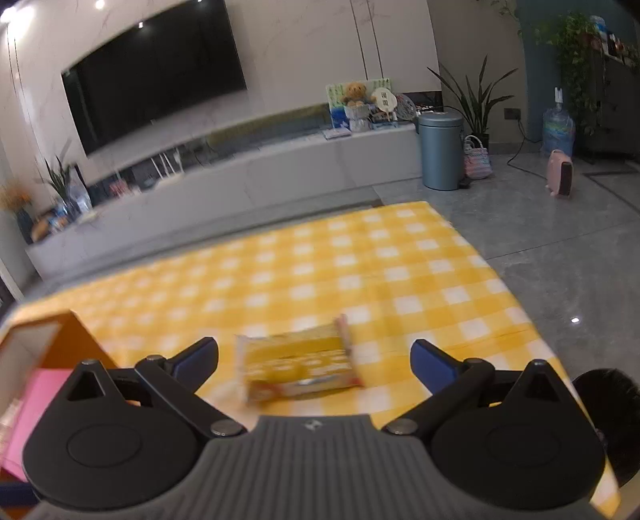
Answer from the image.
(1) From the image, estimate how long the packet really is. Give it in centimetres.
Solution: 10.6 cm
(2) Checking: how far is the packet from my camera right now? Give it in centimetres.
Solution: 25.5 cm
